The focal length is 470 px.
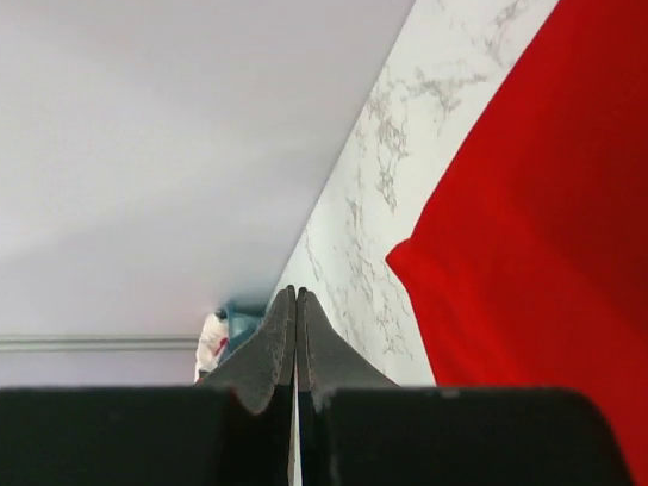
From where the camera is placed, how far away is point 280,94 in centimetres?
45.5

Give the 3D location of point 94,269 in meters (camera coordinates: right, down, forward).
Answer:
(-0.368, 0.043, 0.730)

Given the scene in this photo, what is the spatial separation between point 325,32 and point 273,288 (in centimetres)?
55.4

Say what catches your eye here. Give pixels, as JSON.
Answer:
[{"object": "red cloth", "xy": [556, 248]}]

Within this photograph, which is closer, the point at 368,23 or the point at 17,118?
the point at 368,23

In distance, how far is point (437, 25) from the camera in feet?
1.14

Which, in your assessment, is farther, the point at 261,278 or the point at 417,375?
the point at 261,278

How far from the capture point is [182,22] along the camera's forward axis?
37.3 cm

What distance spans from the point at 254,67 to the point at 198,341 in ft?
2.57

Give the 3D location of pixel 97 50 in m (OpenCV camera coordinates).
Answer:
(-0.194, -0.164, 0.384)

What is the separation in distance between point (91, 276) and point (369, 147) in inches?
21.20

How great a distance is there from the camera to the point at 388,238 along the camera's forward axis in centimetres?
41.2

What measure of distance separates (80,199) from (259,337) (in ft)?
1.81

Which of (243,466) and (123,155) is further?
(123,155)

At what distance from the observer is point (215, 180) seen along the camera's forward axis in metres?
0.56

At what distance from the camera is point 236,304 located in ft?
3.02

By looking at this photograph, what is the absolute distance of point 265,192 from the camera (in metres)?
0.60

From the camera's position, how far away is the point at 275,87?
0.45m
